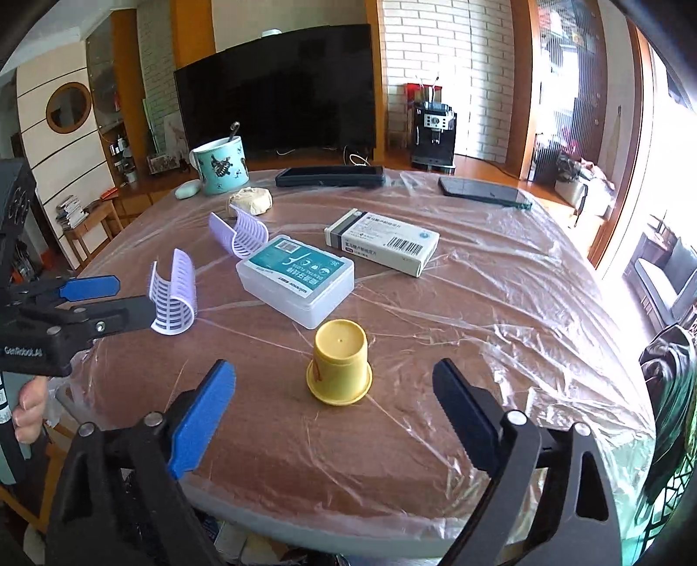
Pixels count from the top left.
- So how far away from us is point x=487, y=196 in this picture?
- 31.2 centimeters
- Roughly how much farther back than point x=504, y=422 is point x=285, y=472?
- 5.1 centimeters
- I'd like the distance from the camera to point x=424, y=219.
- 27.8 centimeters
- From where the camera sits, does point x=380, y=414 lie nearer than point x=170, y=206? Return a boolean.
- true
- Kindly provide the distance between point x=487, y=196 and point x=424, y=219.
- 12.9 centimeters
